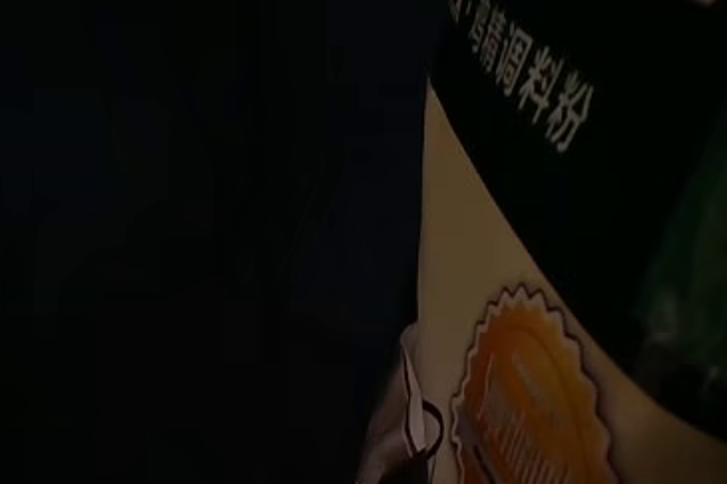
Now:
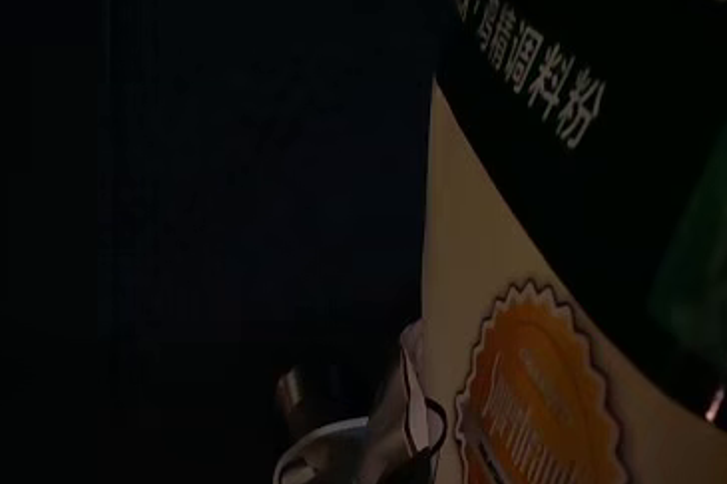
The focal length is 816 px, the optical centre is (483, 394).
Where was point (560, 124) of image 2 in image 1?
moved
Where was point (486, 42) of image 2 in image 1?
on the gripper
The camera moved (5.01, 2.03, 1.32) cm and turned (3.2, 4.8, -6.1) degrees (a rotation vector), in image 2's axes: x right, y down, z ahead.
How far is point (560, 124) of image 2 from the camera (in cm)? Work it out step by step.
Match in image 1: it moved, so can't triangulate
Depth by eye ≈ 6.0 cm
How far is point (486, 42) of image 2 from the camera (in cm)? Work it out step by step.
Match in image 1: it moves with the camera, so can't triangulate
Depth by eye ≈ 6.7 cm
